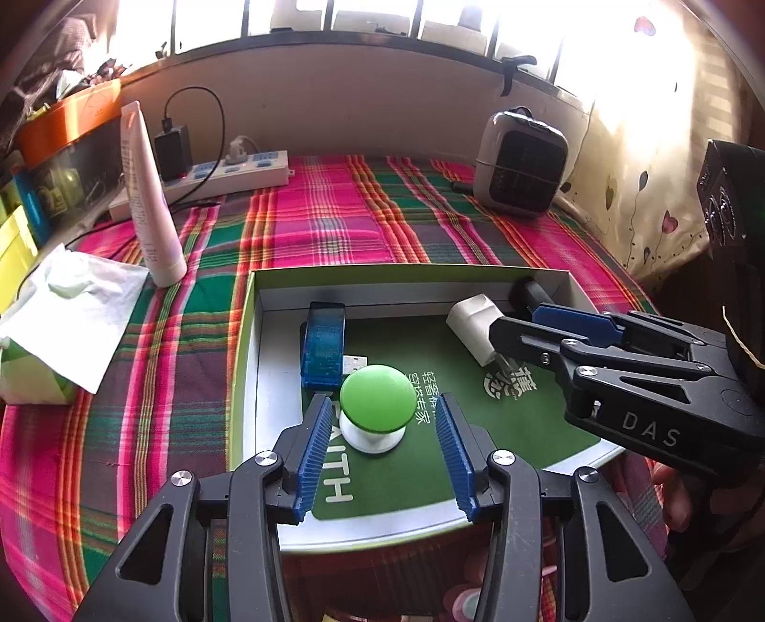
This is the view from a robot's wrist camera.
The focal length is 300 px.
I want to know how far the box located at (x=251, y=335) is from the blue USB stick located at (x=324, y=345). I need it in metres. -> 0.041 m
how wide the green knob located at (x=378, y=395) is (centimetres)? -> 3.2 cm
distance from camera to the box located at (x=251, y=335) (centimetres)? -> 15.0 cm
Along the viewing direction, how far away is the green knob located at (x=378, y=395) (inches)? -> 4.9 in
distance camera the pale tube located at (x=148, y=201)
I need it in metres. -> 0.137 m
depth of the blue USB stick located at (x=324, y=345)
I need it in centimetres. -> 15.6 cm
